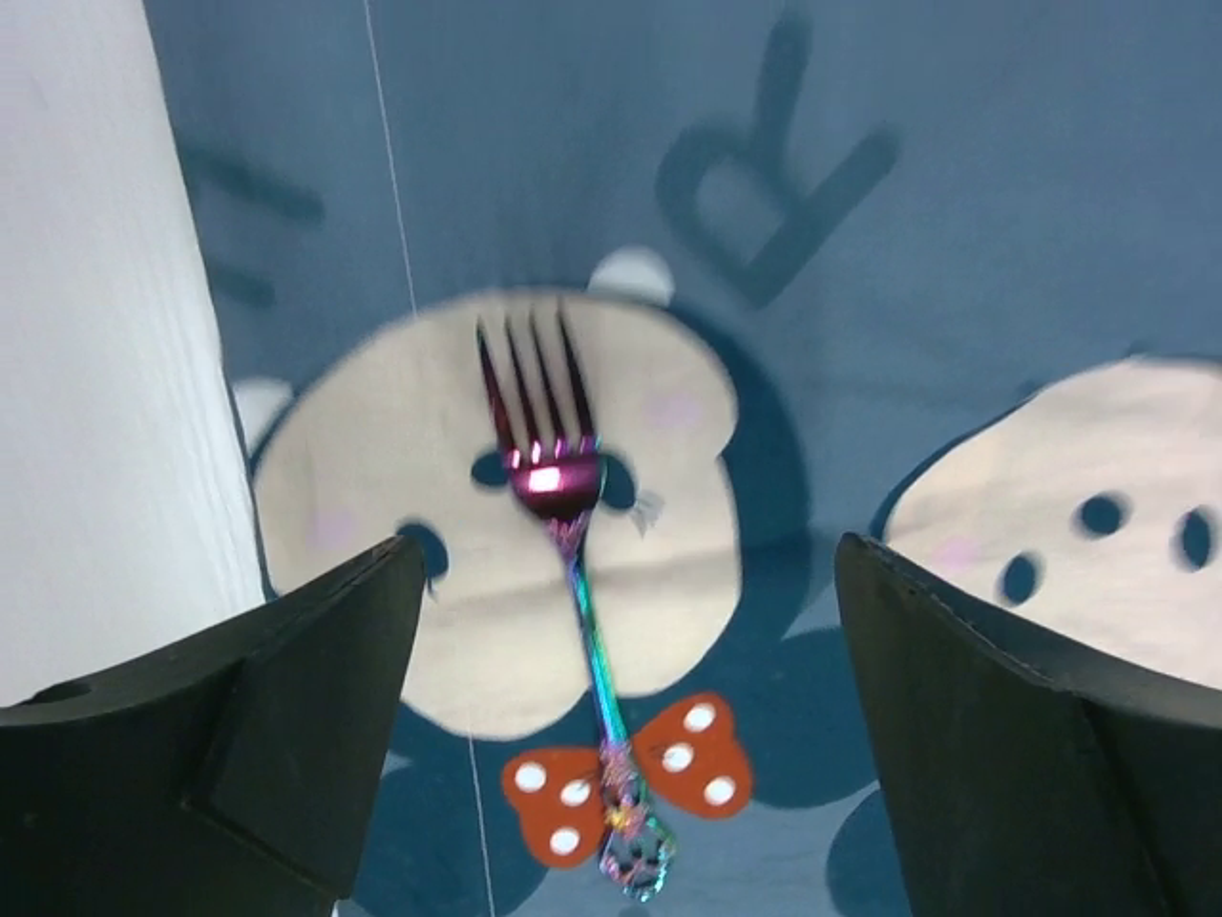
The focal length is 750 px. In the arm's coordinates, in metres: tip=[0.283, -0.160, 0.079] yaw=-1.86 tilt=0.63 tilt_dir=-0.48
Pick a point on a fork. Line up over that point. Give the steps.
Fork: pixel (558, 476)
Spot straight below the gripper: (598, 474)
Offset right in the picture ≈ -0.011 m
Offset up in the picture ≈ 0.000 m
Picture right, in the arm's axes = (cos(yaw), sin(yaw)) = (cos(-1.86), sin(-1.86)) = (-0.285, -0.958)
Picture up, in the arm's axes = (-sin(yaw), cos(yaw)) = (0.958, -0.285)
Move = offset right * picture right + offset up * picture up = -0.011 * (-0.285, -0.958) + 0.000 * (0.958, -0.285) = (0.003, 0.011) m
New position = tip + move = (0.283, -0.160) + (0.003, 0.011) = (0.286, -0.149) m
Distance to move = sqrt(0.003^2 + 0.011^2) = 0.011 m
Already lined up (within 0.02 m)? 0.011 < 0.02, so yes
